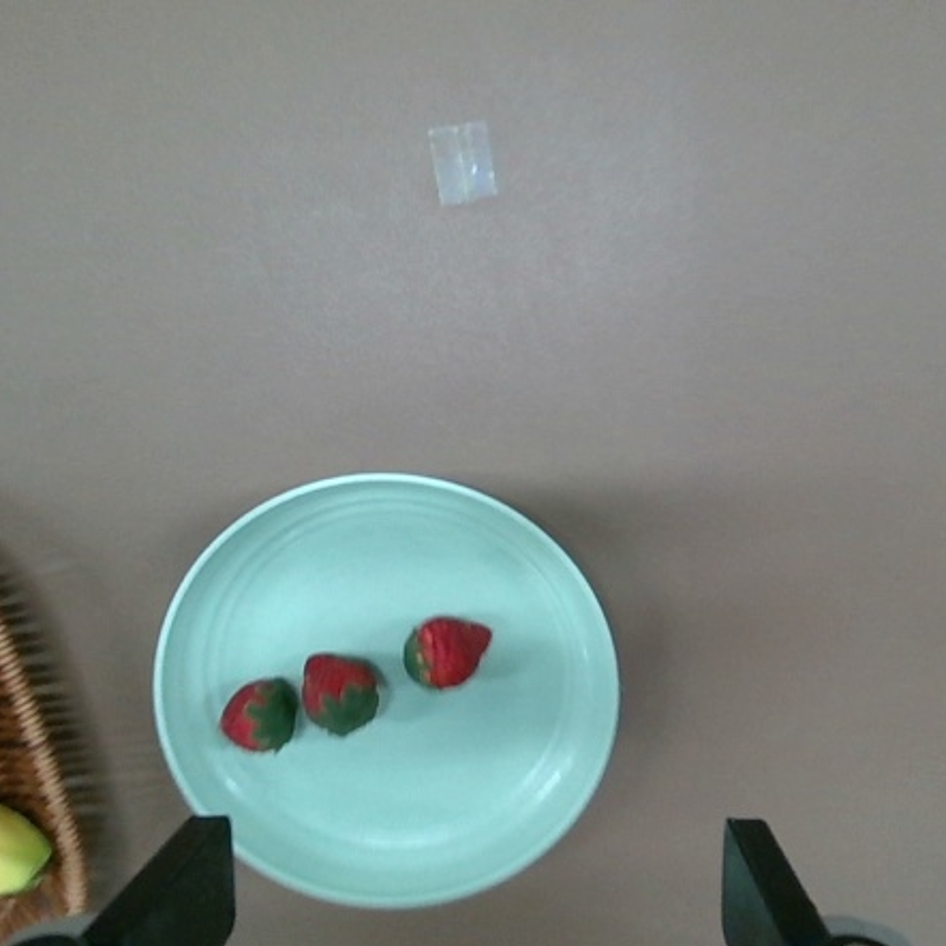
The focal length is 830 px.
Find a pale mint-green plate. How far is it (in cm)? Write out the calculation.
Position in the image: (424, 807)
Edges: (155, 691), (617, 691)
Span in pixels = 617 - 155 = 462 px
Real span ≈ 19.5 cm
Depth = focal length · real span / span in pixels = 830 · 19.5 / 462 = 35.0 cm
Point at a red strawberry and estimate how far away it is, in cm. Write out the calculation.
Position in the image: (444, 651)
Edges: (426, 684), (459, 619)
Span in pixels = √((459 - 426)² + (684 - 619)²) = 73 px
Real span ≈ 3.0 cm
Depth = focal length · real span / span in pixels = 830 · 3.0 / 73 = 34.1 cm
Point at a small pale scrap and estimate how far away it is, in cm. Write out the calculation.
Position in the image: (463, 159)
Edges: (456, 124), (469, 202)
Span in pixels = √((469 - 456)² + (202 - 124)²) = 79 px
Real span ≈ 3.1 cm
Depth = focal length · real span / span in pixels = 830 · 3.1 / 79 = 32.6 cm
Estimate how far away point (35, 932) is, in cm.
10.9
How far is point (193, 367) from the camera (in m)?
0.346
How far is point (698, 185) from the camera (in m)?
0.341
